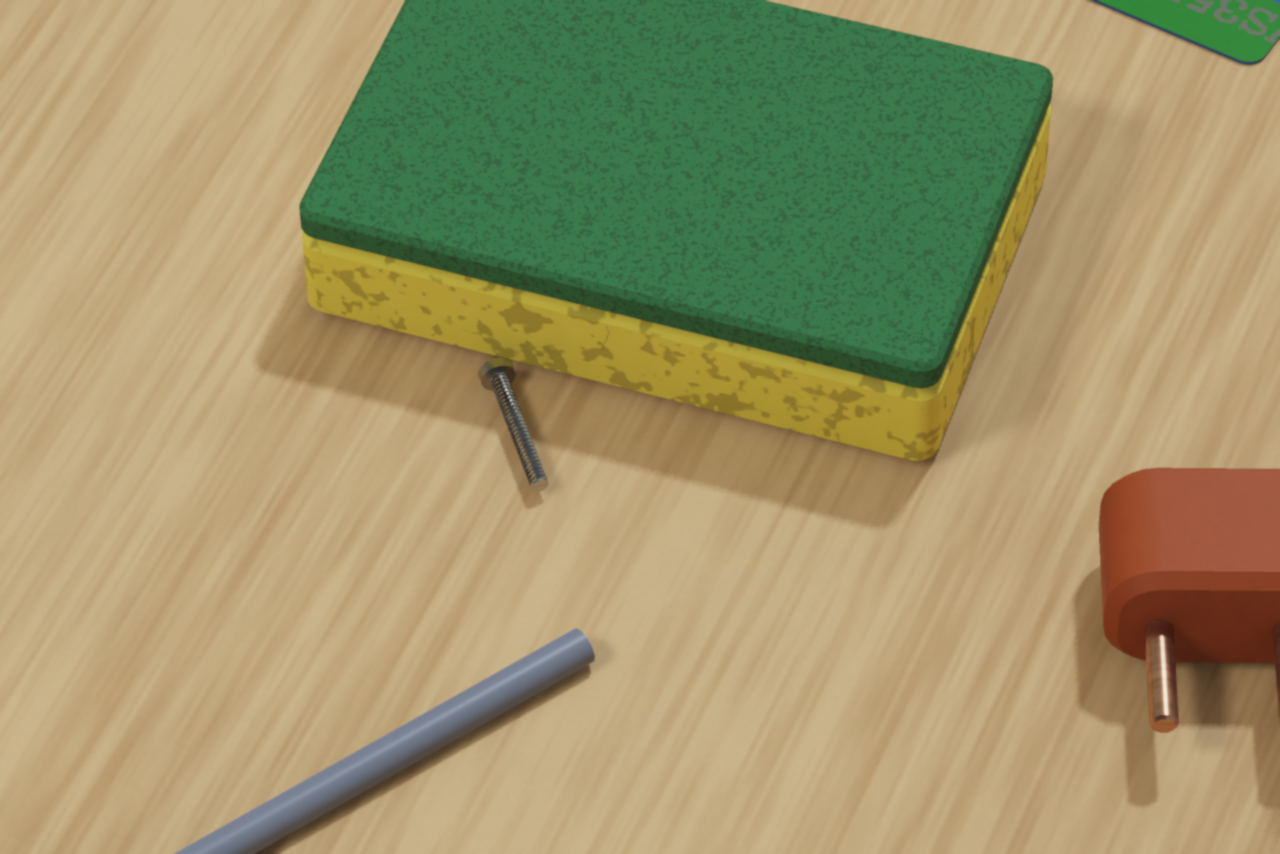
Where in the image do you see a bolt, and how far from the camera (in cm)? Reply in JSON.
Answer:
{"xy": [500, 383], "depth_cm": 77.9}

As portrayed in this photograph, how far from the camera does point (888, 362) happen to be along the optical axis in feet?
2.48

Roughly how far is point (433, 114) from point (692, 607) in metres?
0.09

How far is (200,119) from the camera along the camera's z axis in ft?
2.70

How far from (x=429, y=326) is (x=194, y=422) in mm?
40

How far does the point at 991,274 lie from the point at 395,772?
0.418 feet

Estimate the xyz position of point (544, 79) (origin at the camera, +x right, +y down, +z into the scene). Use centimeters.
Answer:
(-1.5, -5.6, 79.3)

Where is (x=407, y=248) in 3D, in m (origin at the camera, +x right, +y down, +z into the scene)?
(-0.036, -0.028, 0.773)

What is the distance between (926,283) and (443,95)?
86 mm

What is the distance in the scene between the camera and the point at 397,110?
78.9cm

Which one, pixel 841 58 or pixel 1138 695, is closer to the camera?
pixel 1138 695

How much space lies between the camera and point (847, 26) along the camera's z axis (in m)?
0.80

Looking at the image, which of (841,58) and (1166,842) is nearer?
(1166,842)

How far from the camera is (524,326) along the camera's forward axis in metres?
0.78

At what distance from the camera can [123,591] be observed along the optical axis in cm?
75.8

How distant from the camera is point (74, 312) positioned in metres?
0.80

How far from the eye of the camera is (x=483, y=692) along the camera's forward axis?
2.421 ft
